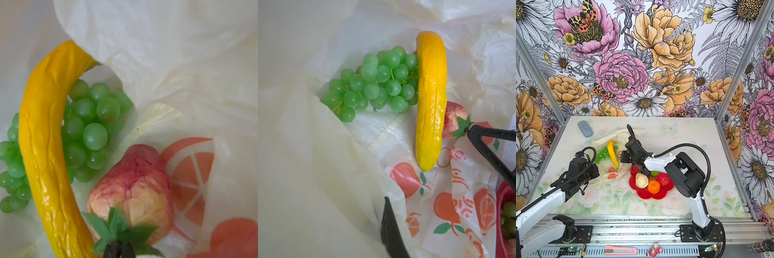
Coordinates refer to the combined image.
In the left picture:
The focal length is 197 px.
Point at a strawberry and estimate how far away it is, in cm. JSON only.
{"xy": [134, 187], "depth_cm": 10.7}
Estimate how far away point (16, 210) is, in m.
0.218
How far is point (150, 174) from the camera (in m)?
0.113
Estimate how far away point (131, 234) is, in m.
0.097
